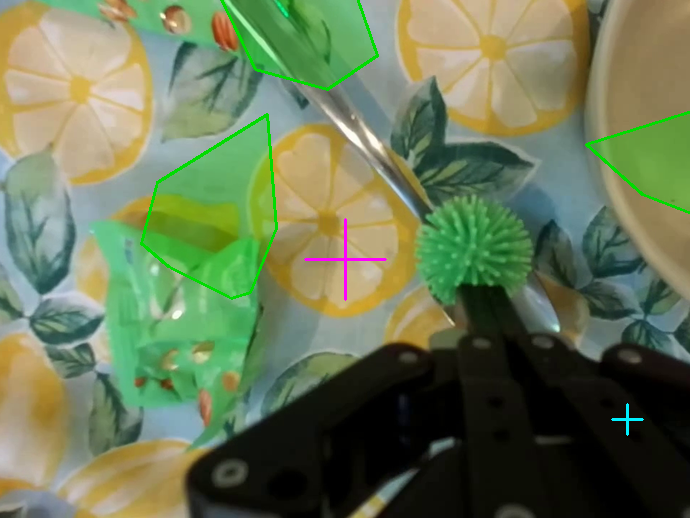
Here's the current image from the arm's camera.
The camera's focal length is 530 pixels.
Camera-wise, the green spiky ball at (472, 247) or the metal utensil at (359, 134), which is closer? Going with the green spiky ball.
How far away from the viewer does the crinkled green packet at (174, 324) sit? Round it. 20 centimetres or so.
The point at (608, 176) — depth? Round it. Approximately 14 centimetres.
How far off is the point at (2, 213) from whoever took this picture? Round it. Maybe 24 centimetres.
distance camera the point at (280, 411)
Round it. Approximately 10 centimetres.
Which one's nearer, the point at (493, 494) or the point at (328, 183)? It looks like the point at (493, 494) is nearer.
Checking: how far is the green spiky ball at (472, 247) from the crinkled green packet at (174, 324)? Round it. About 11 centimetres apart.
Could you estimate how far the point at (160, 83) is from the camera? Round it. Estimated at 23 centimetres.
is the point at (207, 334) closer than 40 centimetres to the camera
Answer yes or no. Yes
